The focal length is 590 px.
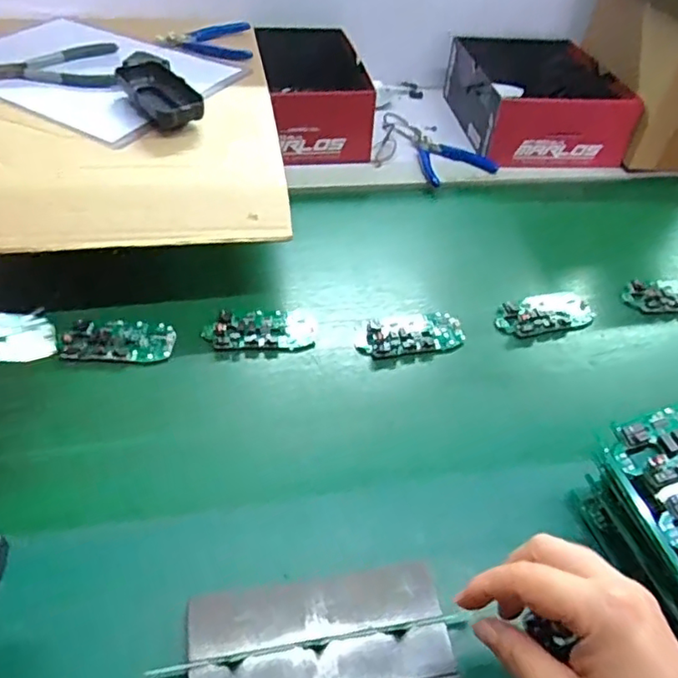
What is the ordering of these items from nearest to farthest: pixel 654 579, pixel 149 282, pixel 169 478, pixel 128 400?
pixel 654 579, pixel 169 478, pixel 128 400, pixel 149 282

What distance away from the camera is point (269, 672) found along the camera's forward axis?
329 mm

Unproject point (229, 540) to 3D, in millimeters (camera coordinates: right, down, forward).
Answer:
(-72, 132, 389)

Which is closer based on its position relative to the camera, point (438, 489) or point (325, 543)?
point (325, 543)

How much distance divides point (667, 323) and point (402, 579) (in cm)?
39.0

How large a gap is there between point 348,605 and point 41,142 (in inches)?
18.48

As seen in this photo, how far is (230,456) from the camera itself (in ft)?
1.448

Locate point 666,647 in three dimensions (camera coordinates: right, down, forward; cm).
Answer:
(14.0, 13.1, 25.1)

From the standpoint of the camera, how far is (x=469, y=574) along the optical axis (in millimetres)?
380

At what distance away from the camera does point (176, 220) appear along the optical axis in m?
0.518

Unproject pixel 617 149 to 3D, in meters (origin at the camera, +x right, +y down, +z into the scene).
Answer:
(0.353, -0.240, 0.743)

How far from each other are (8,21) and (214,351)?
561 mm

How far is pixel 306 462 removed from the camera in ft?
1.434

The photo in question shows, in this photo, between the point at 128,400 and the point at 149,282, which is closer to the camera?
the point at 128,400

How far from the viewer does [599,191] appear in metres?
0.711

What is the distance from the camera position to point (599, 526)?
40.6 centimetres

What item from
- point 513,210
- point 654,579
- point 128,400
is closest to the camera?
point 654,579

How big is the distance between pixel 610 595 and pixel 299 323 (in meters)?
0.346

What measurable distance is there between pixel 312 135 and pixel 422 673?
0.582 meters

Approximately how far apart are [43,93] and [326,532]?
1.727 feet

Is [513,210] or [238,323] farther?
[513,210]

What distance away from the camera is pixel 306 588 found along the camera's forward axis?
0.361 meters

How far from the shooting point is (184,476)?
42.8 cm
